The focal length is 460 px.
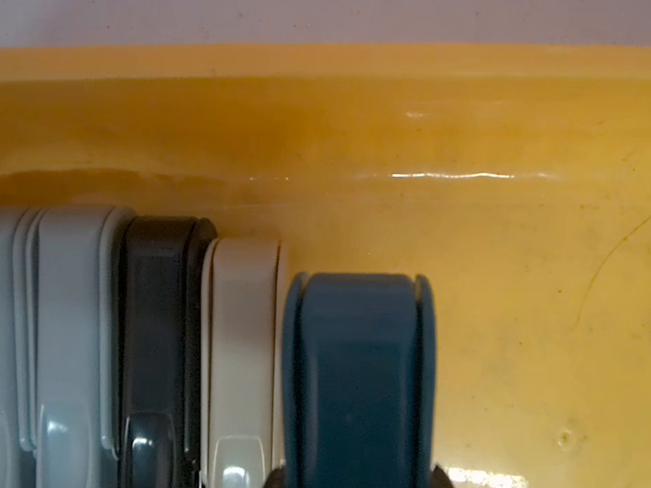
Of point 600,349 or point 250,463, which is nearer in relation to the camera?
point 250,463

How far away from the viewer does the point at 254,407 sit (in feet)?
0.495

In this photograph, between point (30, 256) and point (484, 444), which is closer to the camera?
point (30, 256)

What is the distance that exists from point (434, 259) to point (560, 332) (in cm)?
5.8

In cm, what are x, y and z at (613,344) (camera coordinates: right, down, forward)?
(11.6, 3.8, 18.1)

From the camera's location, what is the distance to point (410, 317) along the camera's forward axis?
0.080 metres

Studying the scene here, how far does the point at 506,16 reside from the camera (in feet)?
0.573

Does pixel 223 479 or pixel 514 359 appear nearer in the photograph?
pixel 223 479

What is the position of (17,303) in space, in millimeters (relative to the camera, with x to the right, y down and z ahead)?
(-93, 17, 146)

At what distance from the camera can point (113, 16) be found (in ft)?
0.584

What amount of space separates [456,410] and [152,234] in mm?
131

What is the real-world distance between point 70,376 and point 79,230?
1.66 inches

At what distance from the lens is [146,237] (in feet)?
0.483

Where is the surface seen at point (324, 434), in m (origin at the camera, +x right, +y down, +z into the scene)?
(0.000, 0.030, 0.078)

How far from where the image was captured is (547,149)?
0.172 metres

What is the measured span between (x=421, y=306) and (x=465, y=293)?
0.106m

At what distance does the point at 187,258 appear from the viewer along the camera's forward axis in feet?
0.482

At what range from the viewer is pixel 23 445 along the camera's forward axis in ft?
0.493

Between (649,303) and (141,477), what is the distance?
0.195 meters

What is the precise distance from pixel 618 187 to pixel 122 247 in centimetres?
18.2

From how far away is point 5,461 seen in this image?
150mm
